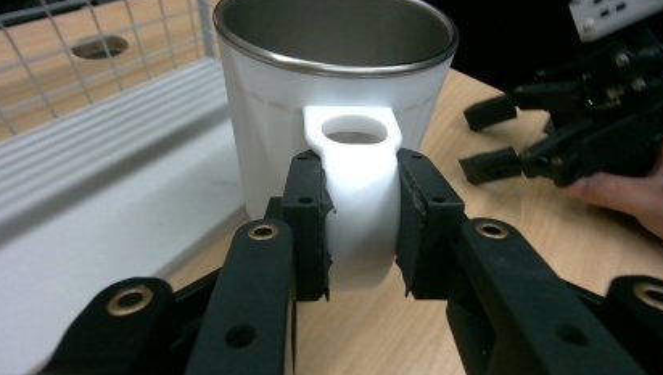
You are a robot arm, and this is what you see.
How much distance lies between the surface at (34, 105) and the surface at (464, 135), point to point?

around 14.2 in

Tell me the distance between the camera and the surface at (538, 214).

around 10.3 in

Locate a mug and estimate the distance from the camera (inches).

(330, 97), 4.0 in

